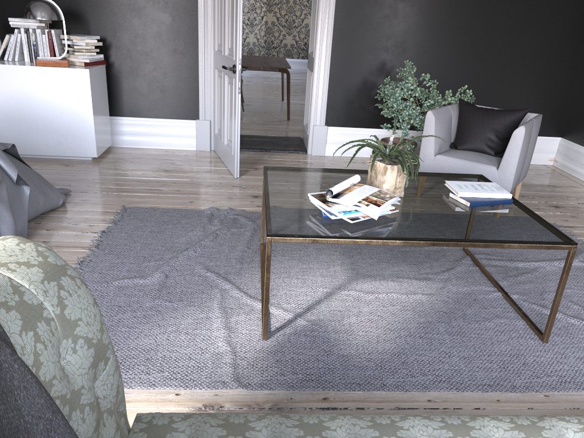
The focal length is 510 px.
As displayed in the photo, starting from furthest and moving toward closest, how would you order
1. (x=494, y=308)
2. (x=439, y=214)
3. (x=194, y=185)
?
(x=194, y=185) > (x=494, y=308) > (x=439, y=214)

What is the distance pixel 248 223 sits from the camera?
377 cm

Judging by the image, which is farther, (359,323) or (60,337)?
(359,323)

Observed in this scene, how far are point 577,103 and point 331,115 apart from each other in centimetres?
276

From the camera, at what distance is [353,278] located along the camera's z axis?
3.08m

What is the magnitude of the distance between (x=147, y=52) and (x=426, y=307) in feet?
13.2

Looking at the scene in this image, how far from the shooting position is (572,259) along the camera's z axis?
7.80 feet

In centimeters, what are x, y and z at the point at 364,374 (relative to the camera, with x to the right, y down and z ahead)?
(32, 65, 226)

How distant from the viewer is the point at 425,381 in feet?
7.35

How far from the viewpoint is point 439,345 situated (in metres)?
2.49

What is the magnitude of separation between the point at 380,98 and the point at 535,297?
279 centimetres

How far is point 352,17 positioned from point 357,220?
3637mm

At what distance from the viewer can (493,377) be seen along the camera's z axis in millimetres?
2290

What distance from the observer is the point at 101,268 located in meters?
3.01

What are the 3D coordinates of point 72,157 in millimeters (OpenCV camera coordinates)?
(-2193, -713, 5045)

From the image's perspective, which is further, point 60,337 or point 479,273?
point 479,273

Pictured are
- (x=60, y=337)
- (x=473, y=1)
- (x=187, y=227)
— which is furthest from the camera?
(x=473, y=1)

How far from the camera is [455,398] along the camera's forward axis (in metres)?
2.15

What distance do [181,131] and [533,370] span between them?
172 inches

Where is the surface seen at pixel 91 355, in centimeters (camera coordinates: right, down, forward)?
(-45, 28, 113)

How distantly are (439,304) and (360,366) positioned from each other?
76cm

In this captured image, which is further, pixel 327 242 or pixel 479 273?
pixel 479 273

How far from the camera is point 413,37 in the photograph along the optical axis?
538 cm
